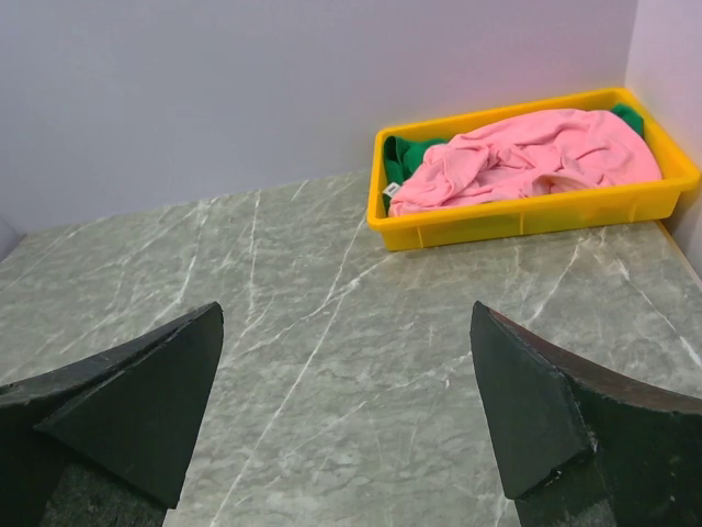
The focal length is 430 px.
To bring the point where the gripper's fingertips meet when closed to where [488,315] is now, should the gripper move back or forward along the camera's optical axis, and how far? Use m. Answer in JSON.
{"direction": "back", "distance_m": 0.022}

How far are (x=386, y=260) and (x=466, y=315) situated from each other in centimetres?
14.0

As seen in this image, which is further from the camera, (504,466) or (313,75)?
(313,75)

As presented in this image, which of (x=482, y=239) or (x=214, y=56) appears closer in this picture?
(x=482, y=239)

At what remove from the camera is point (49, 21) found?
630 mm

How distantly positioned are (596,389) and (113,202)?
3.132ft

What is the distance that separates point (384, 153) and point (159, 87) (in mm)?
377

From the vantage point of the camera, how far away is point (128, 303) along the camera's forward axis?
0.644m

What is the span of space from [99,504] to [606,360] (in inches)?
16.95

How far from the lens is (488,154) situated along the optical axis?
0.607 m

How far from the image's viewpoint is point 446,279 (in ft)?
1.721

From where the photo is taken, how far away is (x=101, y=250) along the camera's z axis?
0.776 metres

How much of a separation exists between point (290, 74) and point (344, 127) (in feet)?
0.390

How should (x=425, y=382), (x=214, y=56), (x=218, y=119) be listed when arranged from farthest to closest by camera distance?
(x=218, y=119), (x=214, y=56), (x=425, y=382)

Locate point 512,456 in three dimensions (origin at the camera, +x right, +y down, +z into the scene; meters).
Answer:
(0.038, 0.048, 0.106)

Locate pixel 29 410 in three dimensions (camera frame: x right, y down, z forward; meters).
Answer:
(-0.049, 0.022, 0.064)

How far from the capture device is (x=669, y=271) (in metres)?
0.455

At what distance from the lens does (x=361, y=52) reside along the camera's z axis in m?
0.630

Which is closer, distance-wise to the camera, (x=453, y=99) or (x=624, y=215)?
(x=624, y=215)

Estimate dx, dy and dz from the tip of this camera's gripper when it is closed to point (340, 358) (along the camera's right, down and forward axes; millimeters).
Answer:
(-16, 89, 329)

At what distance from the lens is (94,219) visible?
0.879m

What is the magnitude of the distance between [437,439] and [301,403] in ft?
0.477

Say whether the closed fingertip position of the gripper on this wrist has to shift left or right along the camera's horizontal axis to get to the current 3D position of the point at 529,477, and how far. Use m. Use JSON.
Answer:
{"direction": "right", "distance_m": 0.043}

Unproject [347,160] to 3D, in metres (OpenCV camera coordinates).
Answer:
(-0.022, -0.175, 0.752)

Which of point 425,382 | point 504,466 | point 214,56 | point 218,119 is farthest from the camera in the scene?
point 218,119

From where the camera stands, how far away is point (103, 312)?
64.3 centimetres

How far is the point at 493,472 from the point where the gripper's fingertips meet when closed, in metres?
0.287
